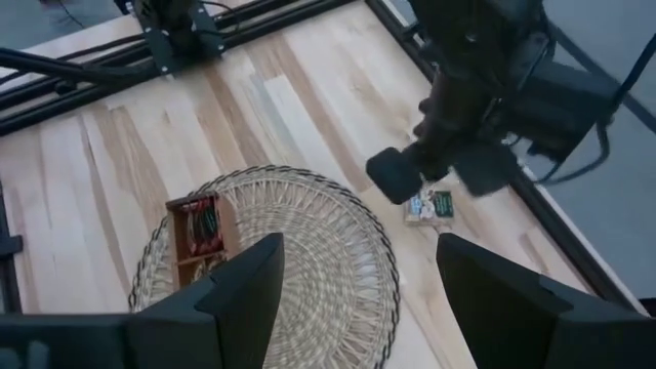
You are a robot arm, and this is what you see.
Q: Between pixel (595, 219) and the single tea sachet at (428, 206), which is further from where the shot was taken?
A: Pixel (595, 219) is farther.
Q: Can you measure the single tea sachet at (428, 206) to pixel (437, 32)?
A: The distance is about 31 cm.
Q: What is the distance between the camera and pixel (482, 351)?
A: Roughly 8 cm.
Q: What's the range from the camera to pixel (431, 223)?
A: 51 cm from the camera.
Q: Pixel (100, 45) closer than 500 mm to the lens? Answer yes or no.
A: no
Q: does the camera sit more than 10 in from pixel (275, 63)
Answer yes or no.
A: yes
